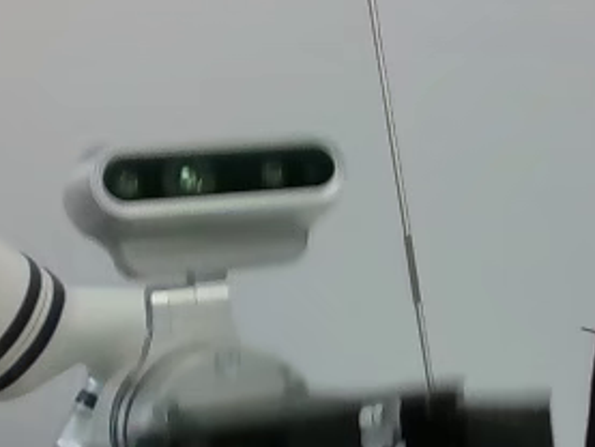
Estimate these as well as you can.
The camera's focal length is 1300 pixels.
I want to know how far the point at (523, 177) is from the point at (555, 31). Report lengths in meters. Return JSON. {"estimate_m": 0.090}
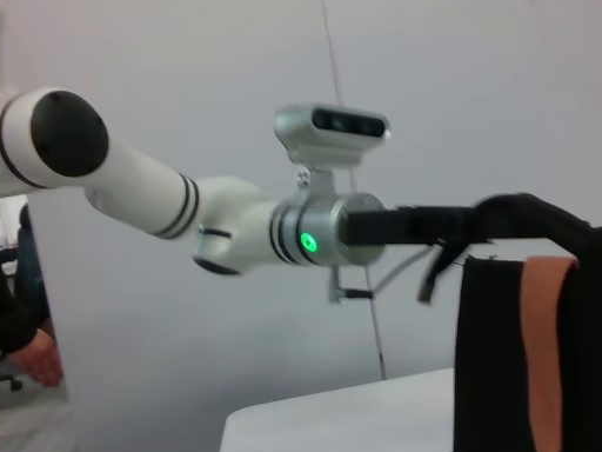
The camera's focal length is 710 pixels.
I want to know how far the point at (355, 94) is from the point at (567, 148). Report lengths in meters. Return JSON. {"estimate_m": 0.256}
